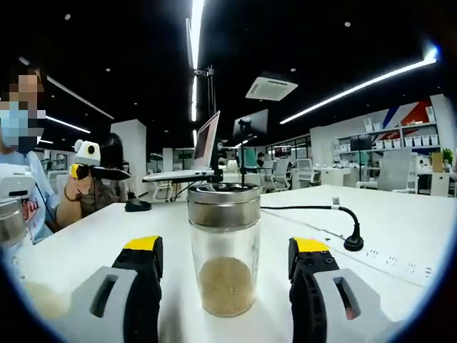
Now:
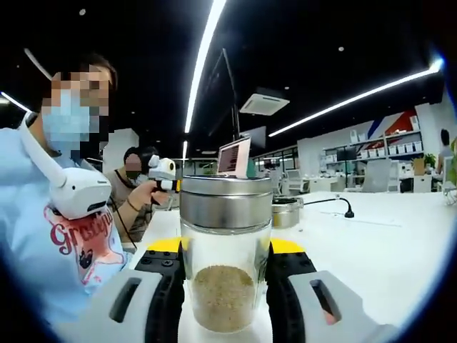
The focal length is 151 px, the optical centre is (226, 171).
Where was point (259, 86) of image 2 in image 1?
[263, 70]
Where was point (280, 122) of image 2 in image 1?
[291, 108]
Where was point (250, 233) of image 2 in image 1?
moved
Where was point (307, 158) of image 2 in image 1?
[319, 147]
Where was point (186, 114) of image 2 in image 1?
[190, 104]
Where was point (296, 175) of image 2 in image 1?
[307, 165]
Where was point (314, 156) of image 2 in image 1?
[327, 145]
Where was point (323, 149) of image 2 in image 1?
[337, 138]
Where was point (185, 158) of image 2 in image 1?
[196, 148]
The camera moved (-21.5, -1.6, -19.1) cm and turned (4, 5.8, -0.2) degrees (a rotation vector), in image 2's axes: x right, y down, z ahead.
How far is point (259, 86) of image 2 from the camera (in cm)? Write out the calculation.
Match in image 1: (263, 70)
Lens distortion: too large to triangulate
Depth: about 261.8 cm
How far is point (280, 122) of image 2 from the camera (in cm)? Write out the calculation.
Match in image 1: (291, 108)
Lens distortion: too large to triangulate
Depth: about 443.2 cm
